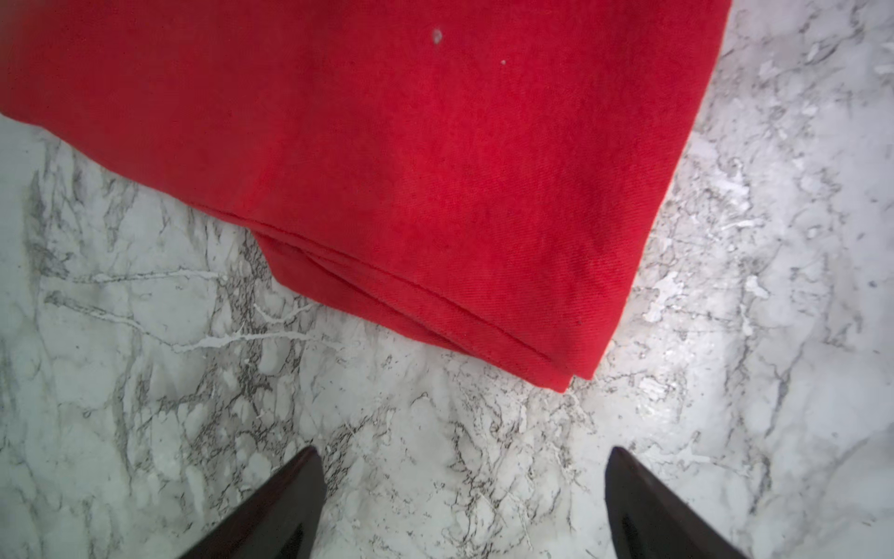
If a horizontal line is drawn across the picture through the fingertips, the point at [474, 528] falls below it.
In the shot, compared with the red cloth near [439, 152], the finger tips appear lower.
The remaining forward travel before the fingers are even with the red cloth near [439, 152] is 0.124 meters.
